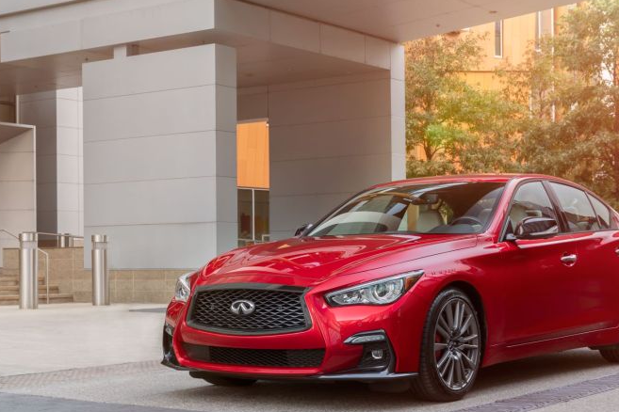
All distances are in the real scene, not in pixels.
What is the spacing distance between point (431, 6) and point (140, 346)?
1146 cm

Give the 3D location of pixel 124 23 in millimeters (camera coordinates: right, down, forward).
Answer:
(-3605, -3580, 21204)

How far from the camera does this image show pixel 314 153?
25.7m

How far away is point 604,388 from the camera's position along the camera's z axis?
25.5 feet

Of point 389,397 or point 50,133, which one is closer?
point 389,397

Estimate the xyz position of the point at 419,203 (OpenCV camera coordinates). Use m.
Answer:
(0.84, -0.02, 8.24)

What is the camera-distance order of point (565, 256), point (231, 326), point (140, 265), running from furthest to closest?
point (140, 265) → point (565, 256) → point (231, 326)

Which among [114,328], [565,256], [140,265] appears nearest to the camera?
[565,256]

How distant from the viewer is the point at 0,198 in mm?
30664

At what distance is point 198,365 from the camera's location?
7177 mm

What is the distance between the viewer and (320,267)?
6924 mm

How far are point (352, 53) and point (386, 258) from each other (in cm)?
1673

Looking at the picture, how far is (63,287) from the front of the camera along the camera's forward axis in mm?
22600

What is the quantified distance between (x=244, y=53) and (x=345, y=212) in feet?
46.0

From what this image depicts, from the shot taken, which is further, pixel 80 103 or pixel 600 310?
pixel 80 103

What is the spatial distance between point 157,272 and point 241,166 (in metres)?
20.6

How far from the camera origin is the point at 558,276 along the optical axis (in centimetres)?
825

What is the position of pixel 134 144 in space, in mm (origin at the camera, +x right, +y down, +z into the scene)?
(-3420, -1207, 21237)

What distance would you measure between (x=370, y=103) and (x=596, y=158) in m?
10.7

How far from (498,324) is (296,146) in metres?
18.8

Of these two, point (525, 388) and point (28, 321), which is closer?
point (525, 388)

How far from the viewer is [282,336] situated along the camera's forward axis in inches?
265

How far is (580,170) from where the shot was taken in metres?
33.2
